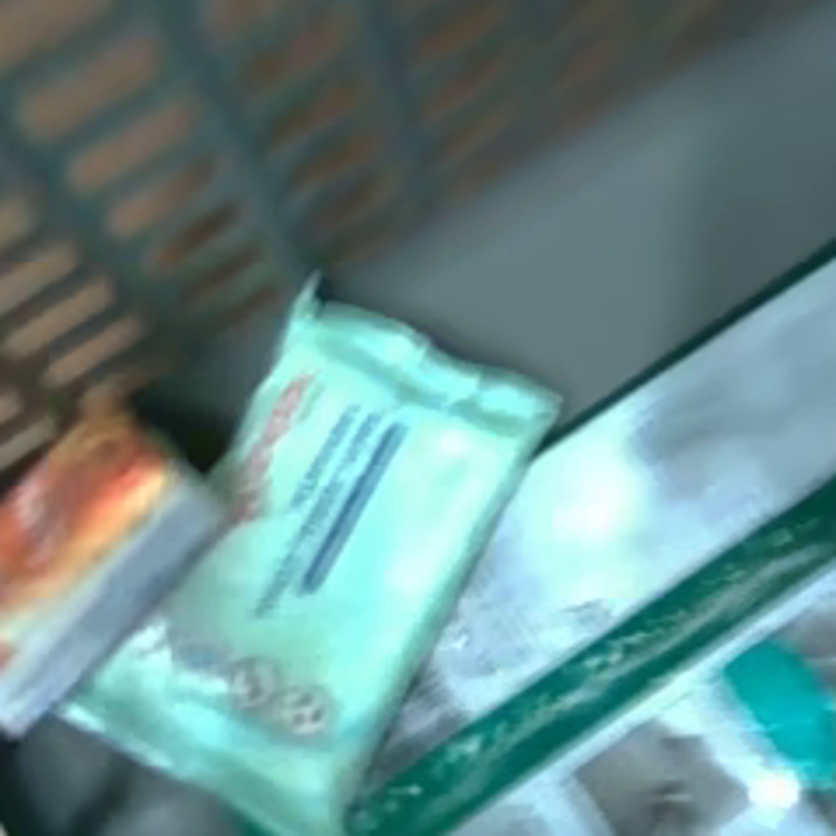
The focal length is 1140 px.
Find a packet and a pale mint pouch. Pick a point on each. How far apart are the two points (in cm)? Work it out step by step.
Packet: pixel (103, 526), depth ≈ 26.8 cm
Pale mint pouch: pixel (253, 683), depth ≈ 29.0 cm
Offset across the image ≈ 5.2 cm
Depth offset = 29.0 − 26.8 = 2.2 cm
Straight-line distance = √(offset across the image² + depth offset²) = √(5.2² + 2.2²) = 5.6 cm
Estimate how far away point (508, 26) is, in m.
0.254
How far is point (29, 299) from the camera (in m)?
0.243
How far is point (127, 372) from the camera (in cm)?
29.8
